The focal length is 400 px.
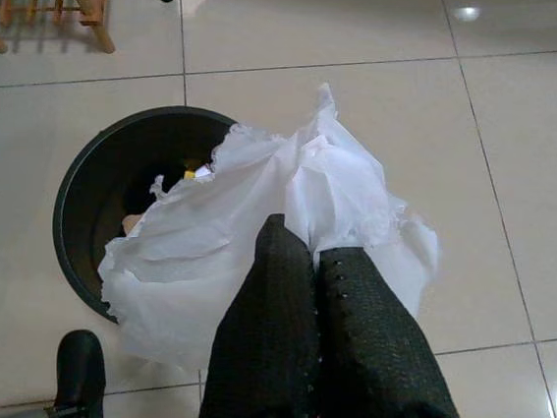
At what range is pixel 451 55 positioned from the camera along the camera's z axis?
804 millimetres

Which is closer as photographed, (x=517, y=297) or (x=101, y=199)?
(x=101, y=199)

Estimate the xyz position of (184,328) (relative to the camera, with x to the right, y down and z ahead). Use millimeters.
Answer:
(-32, 40, 135)

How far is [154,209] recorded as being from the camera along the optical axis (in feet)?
0.566

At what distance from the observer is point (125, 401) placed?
591mm

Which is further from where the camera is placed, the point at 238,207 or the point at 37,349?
the point at 37,349

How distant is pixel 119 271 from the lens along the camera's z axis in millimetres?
155

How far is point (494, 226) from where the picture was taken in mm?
711

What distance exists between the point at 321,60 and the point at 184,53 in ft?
0.880

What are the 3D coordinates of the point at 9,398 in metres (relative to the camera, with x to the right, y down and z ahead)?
(-0.397, 0.279, 0.580)

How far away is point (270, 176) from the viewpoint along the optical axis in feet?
0.421

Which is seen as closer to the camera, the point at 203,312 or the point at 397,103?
the point at 203,312

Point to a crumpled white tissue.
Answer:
(257, 225)

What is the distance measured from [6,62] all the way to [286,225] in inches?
33.80

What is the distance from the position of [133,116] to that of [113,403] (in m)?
0.432

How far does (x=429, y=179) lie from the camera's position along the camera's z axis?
0.726m

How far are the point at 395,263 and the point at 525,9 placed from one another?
38.68 inches

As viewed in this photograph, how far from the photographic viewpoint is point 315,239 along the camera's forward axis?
0.084m
